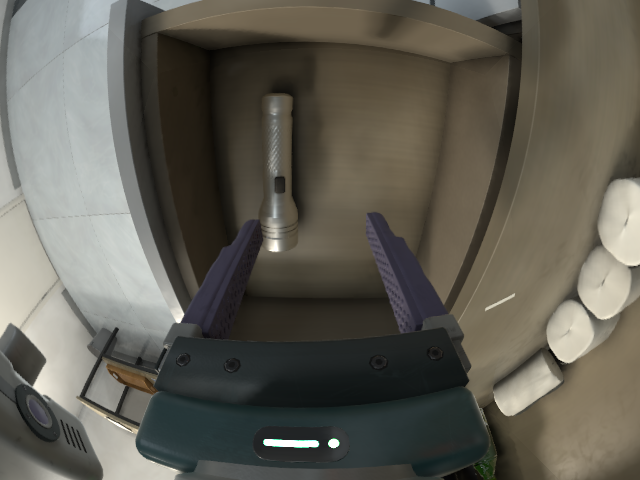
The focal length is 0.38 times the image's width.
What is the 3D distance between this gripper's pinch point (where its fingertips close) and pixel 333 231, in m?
0.137

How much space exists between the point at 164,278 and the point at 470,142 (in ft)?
1.011

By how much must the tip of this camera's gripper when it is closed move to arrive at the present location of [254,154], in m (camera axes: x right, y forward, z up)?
(-0.067, 0.082, 0.084)

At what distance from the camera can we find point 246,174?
262 mm

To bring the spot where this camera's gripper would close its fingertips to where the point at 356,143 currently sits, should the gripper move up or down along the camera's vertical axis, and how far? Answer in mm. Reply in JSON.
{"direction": "up", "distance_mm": 94}

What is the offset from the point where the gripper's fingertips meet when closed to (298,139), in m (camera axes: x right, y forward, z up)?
(-0.018, 0.075, 0.097)

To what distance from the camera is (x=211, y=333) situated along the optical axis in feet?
0.260

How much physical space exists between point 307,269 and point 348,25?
289 millimetres

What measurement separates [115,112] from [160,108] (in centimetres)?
3.5

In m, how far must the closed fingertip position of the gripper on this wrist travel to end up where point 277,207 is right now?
0.089

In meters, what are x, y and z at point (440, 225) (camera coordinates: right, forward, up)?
(0.138, 0.256, 0.017)

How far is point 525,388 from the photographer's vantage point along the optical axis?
0.244 m

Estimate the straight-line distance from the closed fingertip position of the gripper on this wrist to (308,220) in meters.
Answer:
0.128

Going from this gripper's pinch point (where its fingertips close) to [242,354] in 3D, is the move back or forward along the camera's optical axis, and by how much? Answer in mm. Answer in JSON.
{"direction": "back", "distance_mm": 111}

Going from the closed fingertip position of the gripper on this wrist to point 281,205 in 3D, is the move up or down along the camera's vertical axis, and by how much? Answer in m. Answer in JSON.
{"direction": "up", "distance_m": 0.026}

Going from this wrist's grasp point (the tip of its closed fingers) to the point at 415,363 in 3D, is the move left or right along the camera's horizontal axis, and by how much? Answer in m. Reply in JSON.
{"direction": "right", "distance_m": 0.028}

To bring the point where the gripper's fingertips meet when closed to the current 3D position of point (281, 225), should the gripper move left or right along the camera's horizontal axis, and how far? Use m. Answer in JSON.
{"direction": "left", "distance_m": 0.035}

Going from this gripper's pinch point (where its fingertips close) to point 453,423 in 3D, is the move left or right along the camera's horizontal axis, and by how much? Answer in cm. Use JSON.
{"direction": "right", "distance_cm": 3.2}

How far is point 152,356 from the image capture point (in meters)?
1.787

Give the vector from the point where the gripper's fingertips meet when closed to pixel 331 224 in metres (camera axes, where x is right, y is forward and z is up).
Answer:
(0.019, 0.130, 0.010)
